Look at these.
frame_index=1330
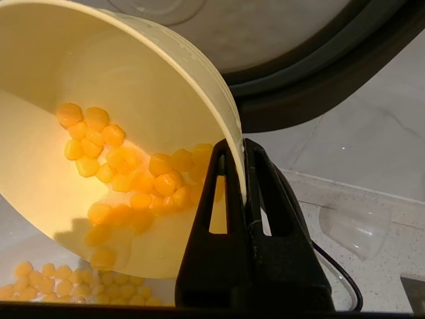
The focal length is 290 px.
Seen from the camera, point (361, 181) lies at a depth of 40.8 cm.
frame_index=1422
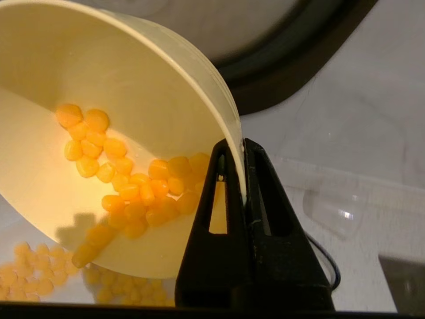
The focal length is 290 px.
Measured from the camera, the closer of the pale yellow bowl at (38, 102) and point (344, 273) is the pale yellow bowl at (38, 102).
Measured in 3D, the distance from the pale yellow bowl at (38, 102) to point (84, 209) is 6.8 cm.
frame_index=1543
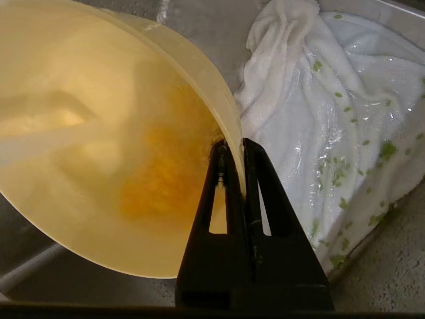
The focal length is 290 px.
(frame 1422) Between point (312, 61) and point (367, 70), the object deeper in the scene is point (367, 70).
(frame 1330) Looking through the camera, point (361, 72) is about 15.1 cm away.
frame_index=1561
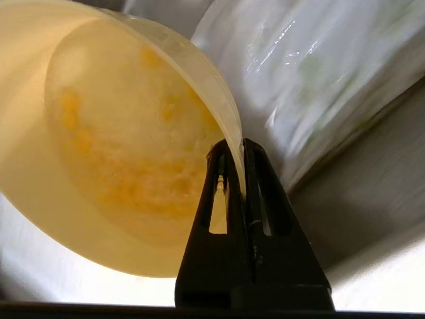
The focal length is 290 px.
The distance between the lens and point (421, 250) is 19.6 cm.
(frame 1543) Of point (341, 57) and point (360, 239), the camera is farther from point (360, 239).
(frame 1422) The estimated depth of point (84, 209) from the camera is 17.5 cm.
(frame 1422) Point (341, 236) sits 40.5 cm from the camera.
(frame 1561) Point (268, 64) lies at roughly 35.7 cm from the camera.
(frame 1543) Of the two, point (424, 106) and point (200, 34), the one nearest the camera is point (424, 106).
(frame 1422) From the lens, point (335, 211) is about 42.9 cm away.
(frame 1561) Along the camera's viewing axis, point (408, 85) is 33.3 cm out.
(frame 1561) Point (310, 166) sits 41.0 cm from the camera.
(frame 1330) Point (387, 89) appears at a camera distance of 32.6 cm.
